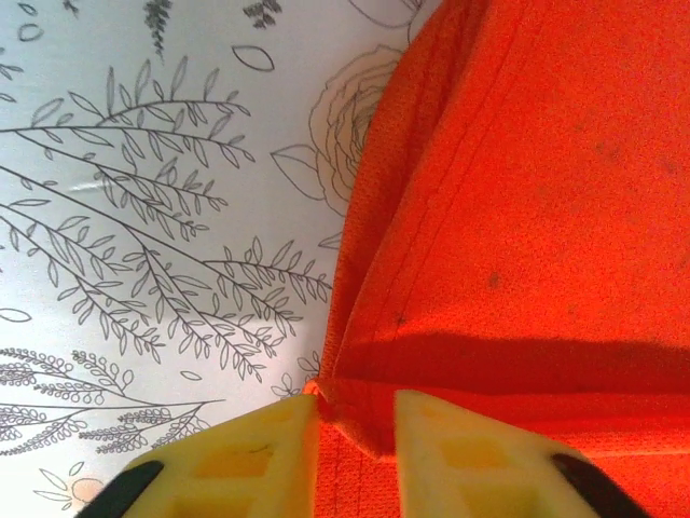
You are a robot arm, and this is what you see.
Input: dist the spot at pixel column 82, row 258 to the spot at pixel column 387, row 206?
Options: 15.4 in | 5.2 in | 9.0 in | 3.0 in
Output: 3.0 in
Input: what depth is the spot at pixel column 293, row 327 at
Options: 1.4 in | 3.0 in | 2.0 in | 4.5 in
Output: 4.5 in
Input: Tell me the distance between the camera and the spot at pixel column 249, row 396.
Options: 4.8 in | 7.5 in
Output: 4.8 in
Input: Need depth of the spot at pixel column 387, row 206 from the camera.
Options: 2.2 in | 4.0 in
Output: 4.0 in
